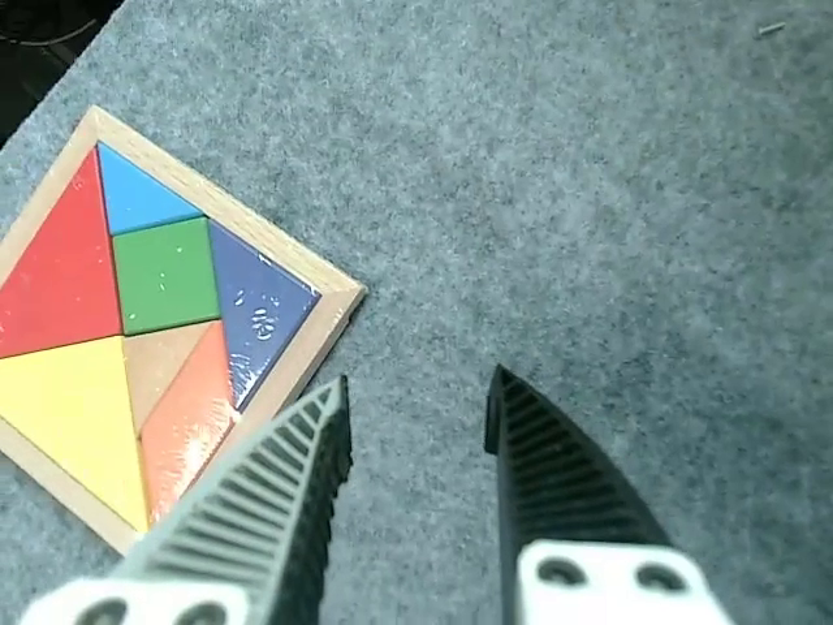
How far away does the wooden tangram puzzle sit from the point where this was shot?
I'd say 201 mm.
